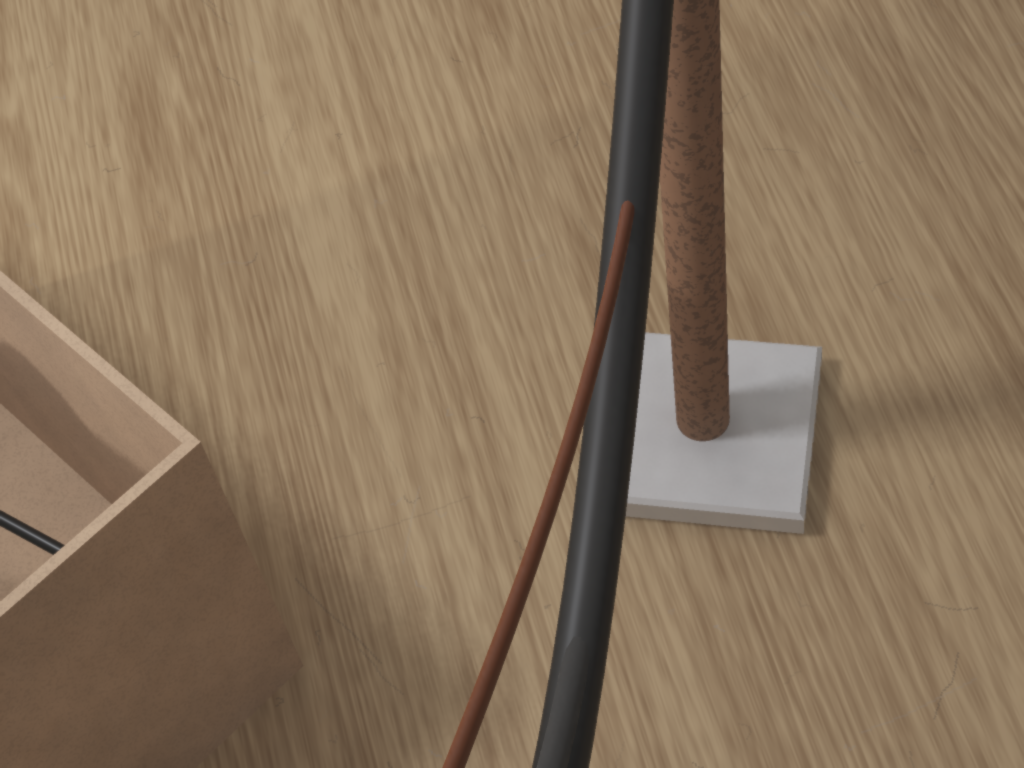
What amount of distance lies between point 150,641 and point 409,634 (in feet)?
0.43

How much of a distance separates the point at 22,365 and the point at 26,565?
0.10m

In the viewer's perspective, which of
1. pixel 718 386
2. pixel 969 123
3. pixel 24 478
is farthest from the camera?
pixel 969 123

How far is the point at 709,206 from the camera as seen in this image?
0.66 metres

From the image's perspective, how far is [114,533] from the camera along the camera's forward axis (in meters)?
0.62

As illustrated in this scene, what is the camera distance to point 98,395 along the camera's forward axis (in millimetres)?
674

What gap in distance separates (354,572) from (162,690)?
11.6cm

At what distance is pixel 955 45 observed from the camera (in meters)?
0.91

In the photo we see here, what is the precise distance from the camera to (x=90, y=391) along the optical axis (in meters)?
0.68

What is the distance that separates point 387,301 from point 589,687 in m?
0.41

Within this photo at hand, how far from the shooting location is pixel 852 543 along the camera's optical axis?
2.526ft

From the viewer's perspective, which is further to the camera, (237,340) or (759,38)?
(759,38)

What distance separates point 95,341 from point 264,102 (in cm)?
15.2

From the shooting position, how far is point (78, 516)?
813 millimetres

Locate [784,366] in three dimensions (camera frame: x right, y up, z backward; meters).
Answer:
(0.114, 0.007, -0.802)

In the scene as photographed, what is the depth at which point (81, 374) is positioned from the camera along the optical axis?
671 mm

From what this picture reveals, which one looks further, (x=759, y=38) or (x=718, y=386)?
(x=759, y=38)

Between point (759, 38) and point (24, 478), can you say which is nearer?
point (24, 478)

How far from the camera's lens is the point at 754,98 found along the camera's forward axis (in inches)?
35.59

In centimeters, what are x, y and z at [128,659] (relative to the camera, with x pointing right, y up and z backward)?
(-13.3, -9.5, -66.6)

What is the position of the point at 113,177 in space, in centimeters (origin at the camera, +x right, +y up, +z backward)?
(-19.1, 9.9, -92.0)

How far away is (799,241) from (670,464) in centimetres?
13.7

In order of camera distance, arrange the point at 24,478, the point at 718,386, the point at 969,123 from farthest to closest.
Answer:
1. the point at 969,123
2. the point at 24,478
3. the point at 718,386
